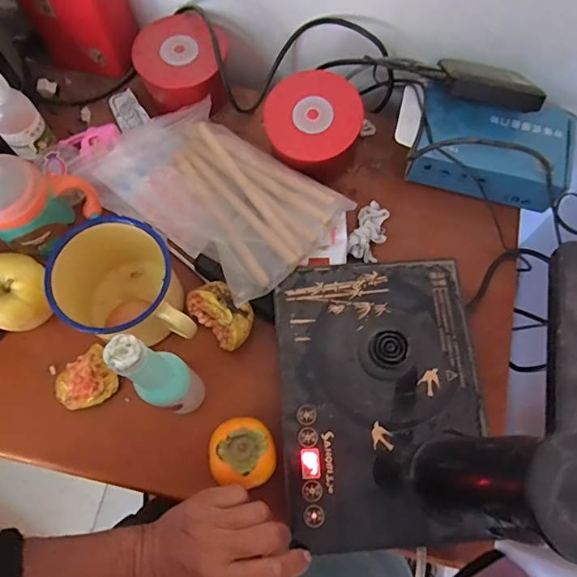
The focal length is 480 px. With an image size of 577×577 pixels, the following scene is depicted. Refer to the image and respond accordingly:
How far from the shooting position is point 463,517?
1.341 feet

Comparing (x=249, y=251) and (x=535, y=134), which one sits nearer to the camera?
(x=249, y=251)

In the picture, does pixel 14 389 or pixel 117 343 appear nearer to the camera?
pixel 117 343

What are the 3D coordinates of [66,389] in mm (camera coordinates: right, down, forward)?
(-217, 99, 474)

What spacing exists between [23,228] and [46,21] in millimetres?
277

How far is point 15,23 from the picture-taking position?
0.596 metres

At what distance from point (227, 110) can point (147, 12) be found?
161 millimetres

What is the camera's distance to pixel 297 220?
0.492m

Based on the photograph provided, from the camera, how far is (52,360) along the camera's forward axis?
0.493 metres

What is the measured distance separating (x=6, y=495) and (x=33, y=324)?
38.44 inches

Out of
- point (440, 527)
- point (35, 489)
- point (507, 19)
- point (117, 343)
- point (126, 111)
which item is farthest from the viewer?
point (35, 489)

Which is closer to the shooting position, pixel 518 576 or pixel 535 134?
pixel 518 576

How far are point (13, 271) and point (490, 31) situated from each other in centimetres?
56.3

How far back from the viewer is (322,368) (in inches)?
17.73

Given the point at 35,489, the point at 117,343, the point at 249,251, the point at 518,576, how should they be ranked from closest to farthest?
the point at 117,343, the point at 518,576, the point at 249,251, the point at 35,489

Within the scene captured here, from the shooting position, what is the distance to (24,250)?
0.479 metres

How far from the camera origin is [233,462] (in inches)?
16.73

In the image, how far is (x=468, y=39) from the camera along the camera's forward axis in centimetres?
55.2

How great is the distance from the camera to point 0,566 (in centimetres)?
34.8

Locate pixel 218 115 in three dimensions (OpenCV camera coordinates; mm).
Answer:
(-86, -211, 591)

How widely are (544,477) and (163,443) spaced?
35.5 centimetres

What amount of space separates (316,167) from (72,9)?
0.323 m

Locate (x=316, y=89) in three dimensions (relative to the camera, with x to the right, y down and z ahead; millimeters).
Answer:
(30, -215, 523)
